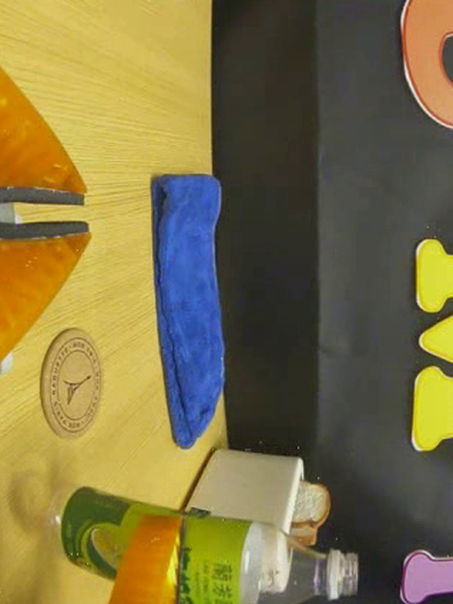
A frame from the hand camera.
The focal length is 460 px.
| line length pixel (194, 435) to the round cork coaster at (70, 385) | 24.8cm |
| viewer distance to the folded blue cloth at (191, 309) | 53.9cm |
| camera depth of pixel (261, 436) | 70.5cm |
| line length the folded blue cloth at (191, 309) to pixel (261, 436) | 28.7cm |
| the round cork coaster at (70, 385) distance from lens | 33.4cm |
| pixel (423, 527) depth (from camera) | 63.8cm |
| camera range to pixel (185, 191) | 49.5cm |
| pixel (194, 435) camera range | 54.4cm |
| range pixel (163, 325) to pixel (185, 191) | 15.2cm |
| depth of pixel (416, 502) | 63.8cm |
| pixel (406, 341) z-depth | 62.2cm |
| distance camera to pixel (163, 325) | 49.7cm |
